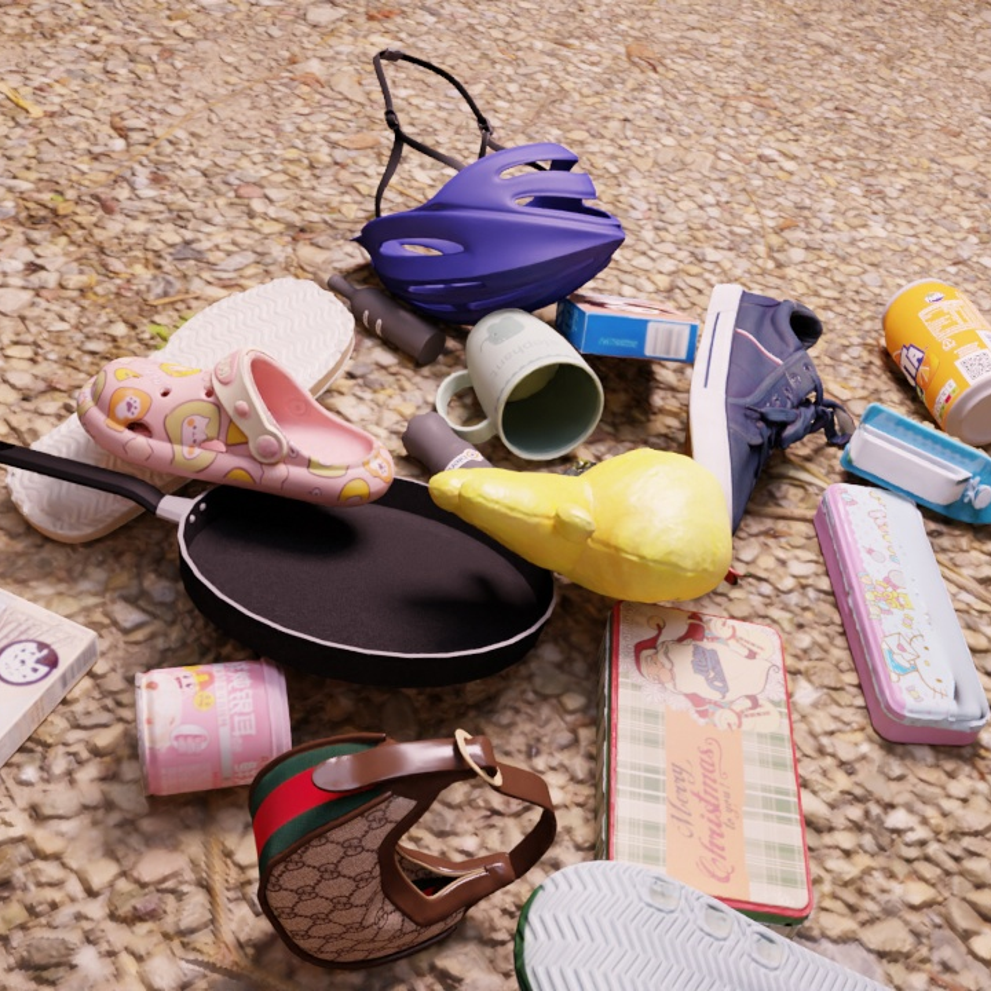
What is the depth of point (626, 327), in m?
0.973
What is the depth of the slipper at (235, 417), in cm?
78.7
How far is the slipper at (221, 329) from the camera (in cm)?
86.7
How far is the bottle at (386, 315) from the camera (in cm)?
100.1
